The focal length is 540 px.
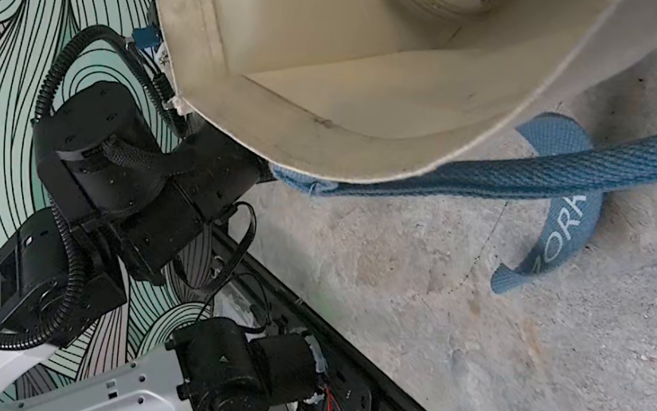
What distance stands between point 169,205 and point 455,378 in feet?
0.755

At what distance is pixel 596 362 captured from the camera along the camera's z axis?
343 millimetres

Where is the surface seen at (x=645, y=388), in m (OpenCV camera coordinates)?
(0.145, 0.082, 0.326)

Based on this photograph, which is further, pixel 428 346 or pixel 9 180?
pixel 9 180

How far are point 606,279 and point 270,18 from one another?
0.708 feet

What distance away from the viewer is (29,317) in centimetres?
31.8

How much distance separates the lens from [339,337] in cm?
55.7

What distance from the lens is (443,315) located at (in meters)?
0.429

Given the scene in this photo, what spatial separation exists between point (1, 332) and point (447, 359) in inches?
12.26

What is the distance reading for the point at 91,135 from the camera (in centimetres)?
28.6

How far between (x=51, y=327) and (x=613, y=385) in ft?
1.038

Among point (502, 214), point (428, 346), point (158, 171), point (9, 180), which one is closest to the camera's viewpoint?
point (158, 171)

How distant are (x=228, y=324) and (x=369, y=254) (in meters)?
0.156

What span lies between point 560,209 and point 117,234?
253mm

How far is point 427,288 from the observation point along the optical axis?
44.0cm

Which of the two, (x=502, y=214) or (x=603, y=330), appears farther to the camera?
(x=502, y=214)

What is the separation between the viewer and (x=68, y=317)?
32.5 centimetres

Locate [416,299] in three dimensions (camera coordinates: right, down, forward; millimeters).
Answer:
(59, 65, 451)

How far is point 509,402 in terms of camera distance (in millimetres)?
391

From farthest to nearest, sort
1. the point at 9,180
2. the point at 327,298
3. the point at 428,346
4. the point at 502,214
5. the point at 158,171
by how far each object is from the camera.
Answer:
the point at 9,180
the point at 327,298
the point at 428,346
the point at 502,214
the point at 158,171

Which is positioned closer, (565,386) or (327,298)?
(565,386)

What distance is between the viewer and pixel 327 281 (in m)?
0.551

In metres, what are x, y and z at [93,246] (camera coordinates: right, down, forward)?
(-0.151, 0.026, 0.326)
